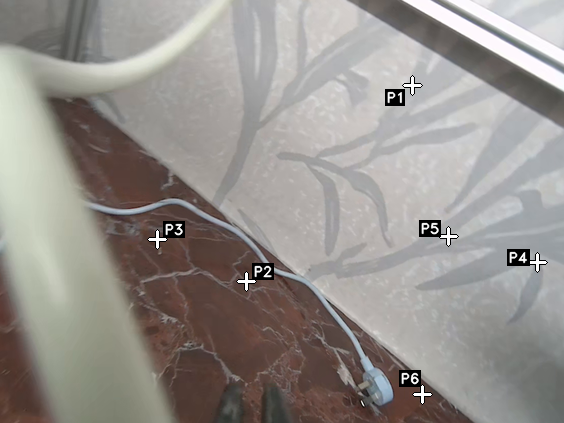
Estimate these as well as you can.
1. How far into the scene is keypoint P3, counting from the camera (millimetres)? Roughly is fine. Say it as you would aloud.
Four hundred fifty-seven millimetres
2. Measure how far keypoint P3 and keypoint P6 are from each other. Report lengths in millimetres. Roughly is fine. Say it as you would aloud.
Four hundred seventeen millimetres
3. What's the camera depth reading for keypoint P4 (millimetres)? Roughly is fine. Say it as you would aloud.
Four hundred seventy-eight millimetres
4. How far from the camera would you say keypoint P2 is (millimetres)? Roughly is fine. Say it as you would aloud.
Four hundred ninety millimetres
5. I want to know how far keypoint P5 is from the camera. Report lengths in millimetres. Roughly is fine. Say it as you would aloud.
Five hundred six millimetres
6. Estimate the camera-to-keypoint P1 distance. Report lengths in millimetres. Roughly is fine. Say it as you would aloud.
Four hundred sixty-nine millimetres
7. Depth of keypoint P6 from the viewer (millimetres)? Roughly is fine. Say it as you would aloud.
Five hundred five millimetres
